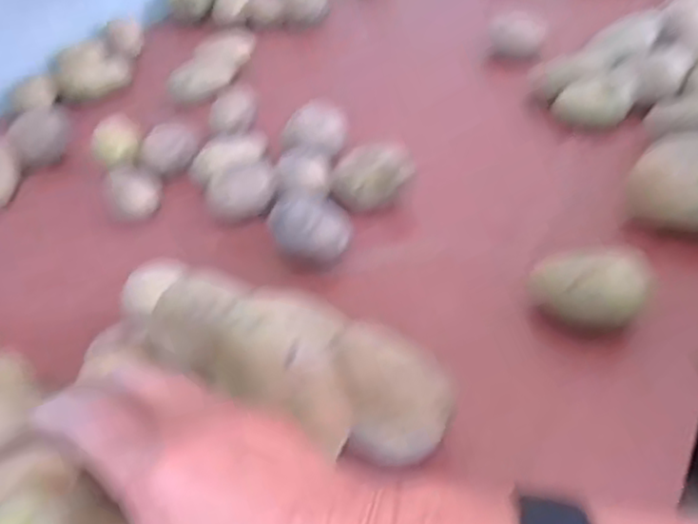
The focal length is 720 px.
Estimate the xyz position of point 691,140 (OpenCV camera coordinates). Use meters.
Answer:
(0.271, -0.096, 0.583)

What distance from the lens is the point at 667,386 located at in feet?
1.51

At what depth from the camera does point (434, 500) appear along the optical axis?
0.25 meters

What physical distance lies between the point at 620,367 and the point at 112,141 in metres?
0.50

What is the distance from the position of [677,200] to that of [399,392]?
11.70 inches

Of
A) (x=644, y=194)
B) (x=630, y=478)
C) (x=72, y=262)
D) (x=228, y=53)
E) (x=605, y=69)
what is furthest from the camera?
(x=228, y=53)

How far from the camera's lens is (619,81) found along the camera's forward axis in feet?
2.31

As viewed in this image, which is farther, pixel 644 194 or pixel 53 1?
pixel 53 1

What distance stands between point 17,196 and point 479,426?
1.678ft

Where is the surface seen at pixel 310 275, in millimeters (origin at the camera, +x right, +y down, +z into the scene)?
(-31, 11, 575)

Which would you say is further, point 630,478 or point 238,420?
point 630,478

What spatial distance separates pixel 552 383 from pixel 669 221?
0.611 feet

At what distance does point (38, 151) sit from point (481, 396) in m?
0.51

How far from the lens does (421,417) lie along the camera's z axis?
40.5 centimetres

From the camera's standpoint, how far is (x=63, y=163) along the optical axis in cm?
74.0

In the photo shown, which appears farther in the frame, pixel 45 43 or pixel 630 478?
pixel 45 43

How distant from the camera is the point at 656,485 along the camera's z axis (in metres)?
0.40

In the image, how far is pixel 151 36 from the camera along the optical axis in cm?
93.3

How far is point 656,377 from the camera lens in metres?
0.47

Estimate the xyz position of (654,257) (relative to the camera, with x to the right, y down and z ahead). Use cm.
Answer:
(23.9, -0.3, 57.2)

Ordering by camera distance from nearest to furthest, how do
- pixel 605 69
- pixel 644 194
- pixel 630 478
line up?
1. pixel 630 478
2. pixel 644 194
3. pixel 605 69

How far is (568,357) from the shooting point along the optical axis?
49.7cm

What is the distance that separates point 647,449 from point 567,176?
0.31 m
